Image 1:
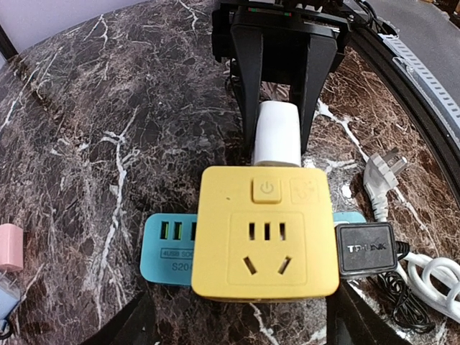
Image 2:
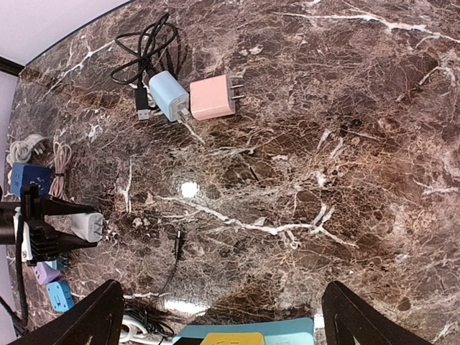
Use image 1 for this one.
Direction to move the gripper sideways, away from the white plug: left.
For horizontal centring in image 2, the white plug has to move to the right.
